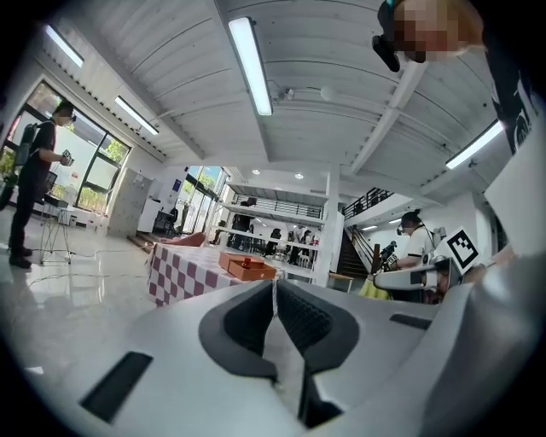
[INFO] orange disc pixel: No orange disc visible.
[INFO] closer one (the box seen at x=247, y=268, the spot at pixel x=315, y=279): The box seen at x=247, y=268.
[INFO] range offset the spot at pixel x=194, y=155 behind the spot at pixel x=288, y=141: 96 centimeters.
